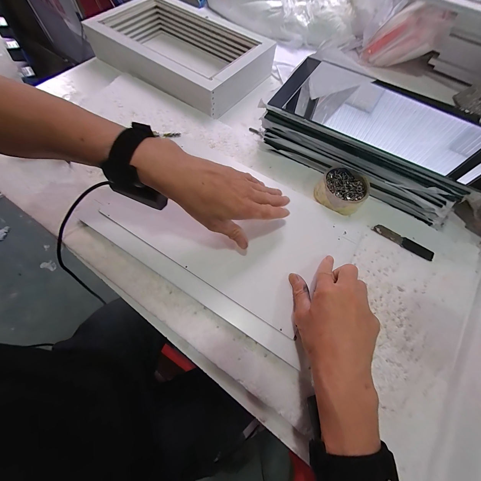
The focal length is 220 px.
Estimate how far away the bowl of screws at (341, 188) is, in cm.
39.2
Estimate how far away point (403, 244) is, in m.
0.370
